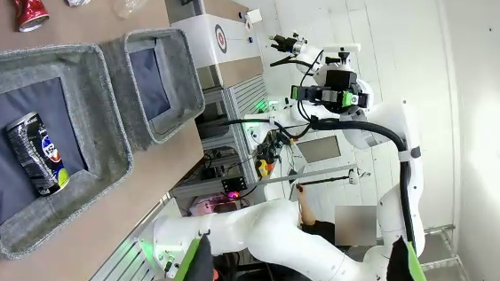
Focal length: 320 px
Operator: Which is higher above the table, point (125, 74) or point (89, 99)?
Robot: point (125, 74)
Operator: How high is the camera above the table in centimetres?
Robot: 41
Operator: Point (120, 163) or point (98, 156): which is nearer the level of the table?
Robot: point (98, 156)
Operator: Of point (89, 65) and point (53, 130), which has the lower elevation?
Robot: point (53, 130)
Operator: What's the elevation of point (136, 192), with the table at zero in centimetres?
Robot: 0
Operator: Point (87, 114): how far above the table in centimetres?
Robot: 2
